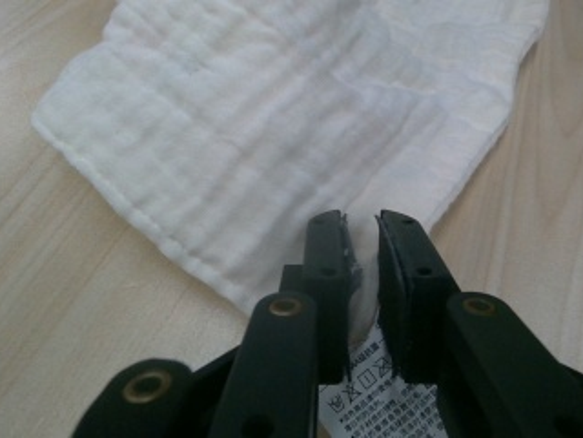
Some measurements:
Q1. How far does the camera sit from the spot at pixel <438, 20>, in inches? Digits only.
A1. 6.4

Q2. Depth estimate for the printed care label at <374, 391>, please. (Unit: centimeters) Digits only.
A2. 8.3

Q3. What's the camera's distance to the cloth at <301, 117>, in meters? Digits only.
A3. 0.106

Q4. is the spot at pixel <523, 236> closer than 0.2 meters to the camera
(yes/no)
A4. Yes

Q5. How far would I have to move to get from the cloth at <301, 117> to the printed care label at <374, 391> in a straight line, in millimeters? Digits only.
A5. 69

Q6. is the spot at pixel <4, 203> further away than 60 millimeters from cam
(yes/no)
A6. Yes

